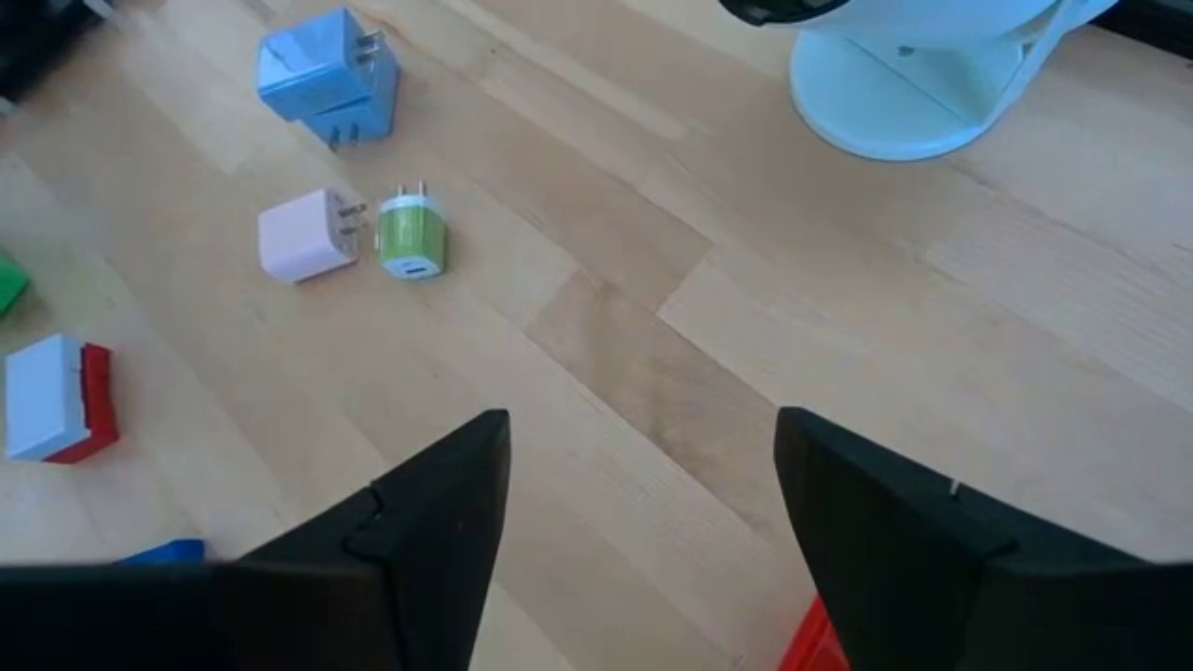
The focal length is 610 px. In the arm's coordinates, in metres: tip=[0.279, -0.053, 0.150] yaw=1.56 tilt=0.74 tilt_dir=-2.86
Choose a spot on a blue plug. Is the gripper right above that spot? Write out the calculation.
Blue plug: pixel (327, 75)
Spot straight below the gripper: (719, 501)
Error right in the picture ~ -0.187 m
Error up in the picture ~ 0.219 m
Picture right, in the arm's axes = (cos(yaw), sin(yaw)) = (cos(1.56), sin(1.56)) = (0.011, 1.000)
Picture up, in the arm's axes = (-sin(yaw), cos(yaw)) = (-1.000, 0.011)
Move = error right * picture right + error up * picture up = -0.187 * (0.011, 1.000) + 0.219 * (-1.000, 0.011) = (-0.221, -0.185) m
New position = tip + move = (0.279, -0.053) + (-0.221, -0.185) = (0.058, -0.238) m
Length of the move = sqrt((-0.221)**2 + (-0.185)**2) = 0.288 m
Lined up (within 0.02 m)? 0.288 >= 0.02, so no
